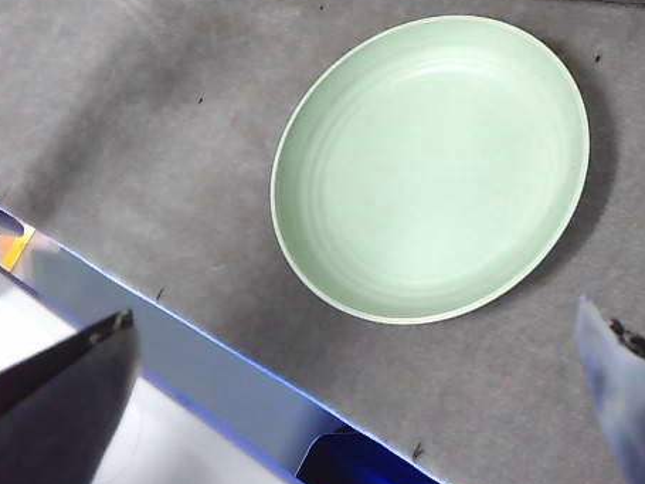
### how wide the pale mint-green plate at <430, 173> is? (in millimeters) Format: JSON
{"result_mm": 198}

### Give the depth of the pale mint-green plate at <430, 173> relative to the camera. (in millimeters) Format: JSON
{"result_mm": 397}

